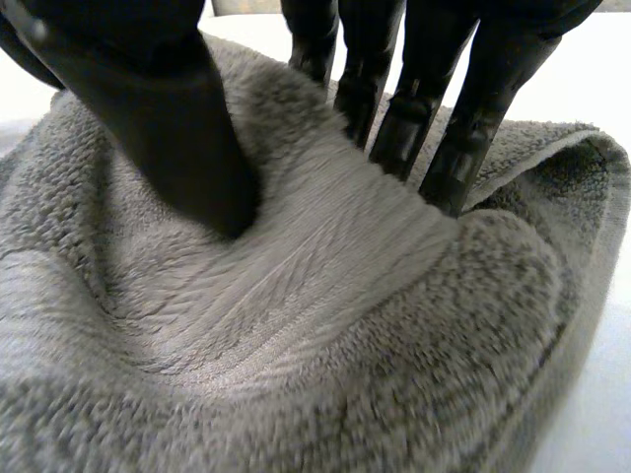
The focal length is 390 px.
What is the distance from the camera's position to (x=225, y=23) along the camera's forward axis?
775 mm
